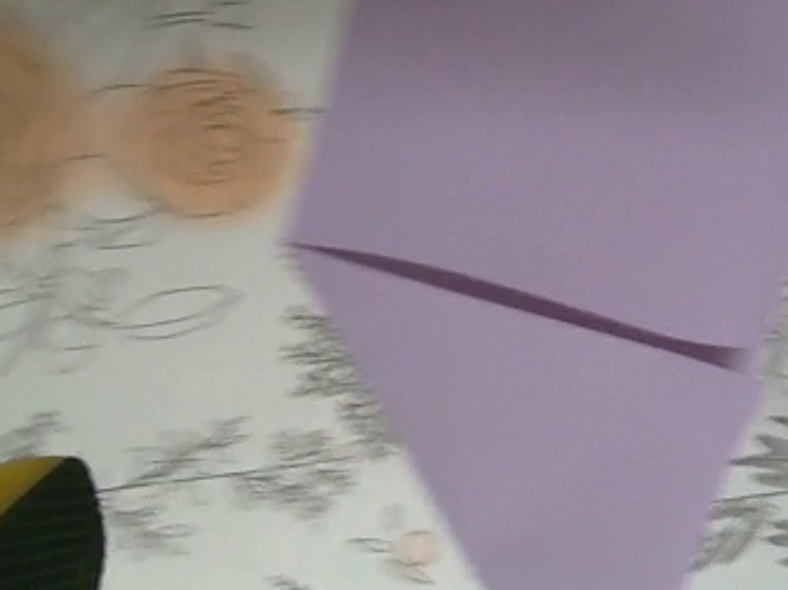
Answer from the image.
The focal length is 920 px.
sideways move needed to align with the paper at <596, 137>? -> That's 1.2 inches right.
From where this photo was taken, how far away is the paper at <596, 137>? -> Maybe 7.3 inches.
